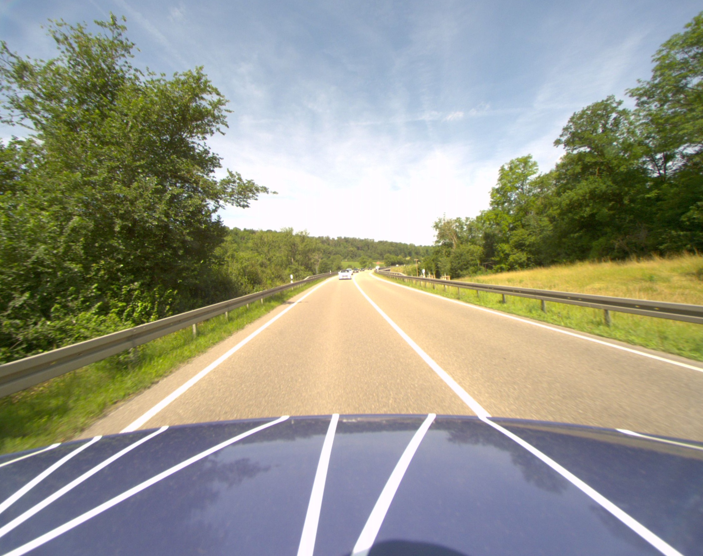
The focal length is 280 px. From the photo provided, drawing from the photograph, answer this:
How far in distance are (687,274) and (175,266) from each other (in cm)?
3272

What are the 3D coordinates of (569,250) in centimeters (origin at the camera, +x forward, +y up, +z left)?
(4094, 375, -2984)

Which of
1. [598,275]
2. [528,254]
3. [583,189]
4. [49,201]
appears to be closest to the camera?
[49,201]

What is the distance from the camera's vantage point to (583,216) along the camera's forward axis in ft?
119

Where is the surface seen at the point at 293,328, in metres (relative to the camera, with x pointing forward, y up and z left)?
(8.22, -1.48, 1.72)

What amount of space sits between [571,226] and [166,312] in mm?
45930

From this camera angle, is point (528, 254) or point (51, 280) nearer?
point (51, 280)

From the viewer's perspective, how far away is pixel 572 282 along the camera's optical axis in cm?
2653

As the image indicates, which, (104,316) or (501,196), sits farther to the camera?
(501,196)

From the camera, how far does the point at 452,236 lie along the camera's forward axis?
74.0m

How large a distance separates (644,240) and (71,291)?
4694cm

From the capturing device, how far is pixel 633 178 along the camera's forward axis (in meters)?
33.4

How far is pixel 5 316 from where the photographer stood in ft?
18.8

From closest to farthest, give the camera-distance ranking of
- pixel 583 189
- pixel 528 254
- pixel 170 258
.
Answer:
pixel 170 258 < pixel 583 189 < pixel 528 254

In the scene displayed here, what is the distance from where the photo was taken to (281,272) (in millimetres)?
32346

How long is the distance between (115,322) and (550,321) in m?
11.8

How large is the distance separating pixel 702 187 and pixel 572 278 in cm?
1264

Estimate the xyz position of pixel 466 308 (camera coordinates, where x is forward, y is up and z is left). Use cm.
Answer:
(1165, -121, -453)

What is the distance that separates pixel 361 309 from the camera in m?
11.9

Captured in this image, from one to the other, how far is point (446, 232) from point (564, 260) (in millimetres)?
35005

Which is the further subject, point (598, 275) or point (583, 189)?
point (583, 189)

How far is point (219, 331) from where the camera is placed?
746 centimetres

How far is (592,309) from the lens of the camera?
6.99m
